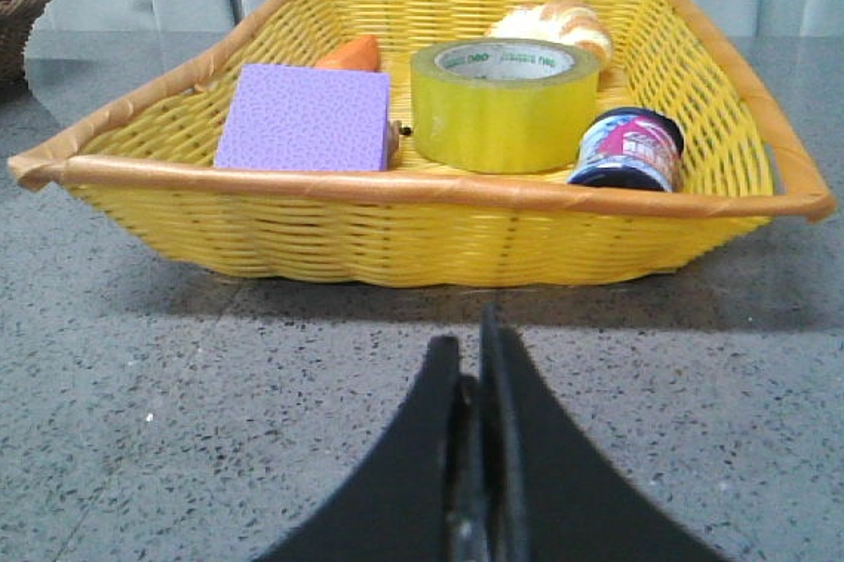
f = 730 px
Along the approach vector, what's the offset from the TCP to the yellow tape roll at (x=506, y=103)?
about 0.28 metres
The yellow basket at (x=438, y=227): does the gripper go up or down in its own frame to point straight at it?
down
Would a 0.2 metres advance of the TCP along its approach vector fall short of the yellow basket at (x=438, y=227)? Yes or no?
no
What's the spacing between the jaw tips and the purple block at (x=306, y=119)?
about 0.19 metres
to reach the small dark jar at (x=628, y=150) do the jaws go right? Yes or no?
yes
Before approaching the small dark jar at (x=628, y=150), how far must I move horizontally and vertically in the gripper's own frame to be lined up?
0.06 metres right, then 0.02 metres down
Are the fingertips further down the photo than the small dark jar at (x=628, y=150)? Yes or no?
yes
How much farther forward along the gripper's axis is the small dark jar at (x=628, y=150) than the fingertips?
about 0.19 metres
